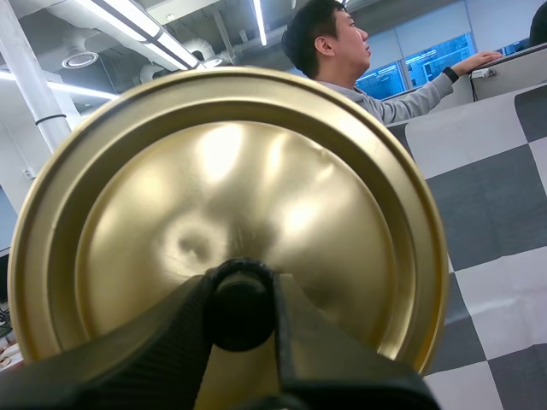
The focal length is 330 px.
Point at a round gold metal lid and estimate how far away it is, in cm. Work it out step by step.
Position in the image: (202, 170)
Edge pixels: (22, 211), (439, 221)
Apparent span = √((439 - 22)² + (221 - 211)²) = 417 px
Real span ≈ 17.7 cm
Distance = focal length · real span / apparent span = 330 · 17.7 / 417 = 14.0 cm
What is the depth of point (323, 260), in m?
0.154
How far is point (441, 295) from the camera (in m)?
0.149
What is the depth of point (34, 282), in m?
0.137
